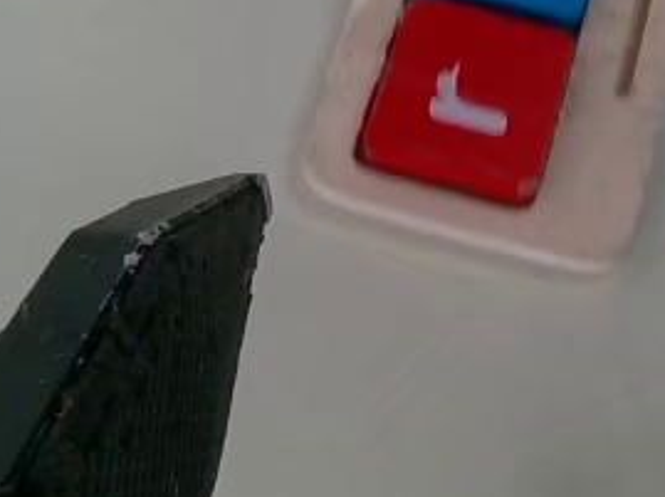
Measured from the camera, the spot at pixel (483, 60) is 16.1 cm away.
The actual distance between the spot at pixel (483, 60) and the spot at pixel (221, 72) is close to 4.8 cm.
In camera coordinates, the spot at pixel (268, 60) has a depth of 17.8 cm.
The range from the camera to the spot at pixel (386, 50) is 16.8 cm.
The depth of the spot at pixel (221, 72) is 17.8 cm.
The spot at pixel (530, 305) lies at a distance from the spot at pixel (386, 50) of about 5.0 cm.
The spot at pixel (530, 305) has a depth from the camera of 16.1 cm.
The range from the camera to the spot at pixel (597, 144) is 16.1 cm.
